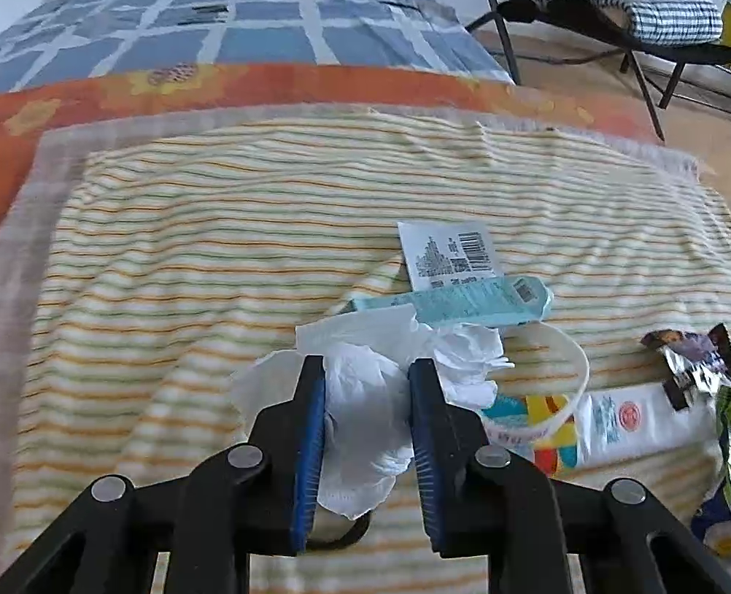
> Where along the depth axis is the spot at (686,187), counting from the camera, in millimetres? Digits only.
375
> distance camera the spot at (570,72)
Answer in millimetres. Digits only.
1385
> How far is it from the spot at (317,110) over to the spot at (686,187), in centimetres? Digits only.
38.1
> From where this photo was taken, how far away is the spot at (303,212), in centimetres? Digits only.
26.7
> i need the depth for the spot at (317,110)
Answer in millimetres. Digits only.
332
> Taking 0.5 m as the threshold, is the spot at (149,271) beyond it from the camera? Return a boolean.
False
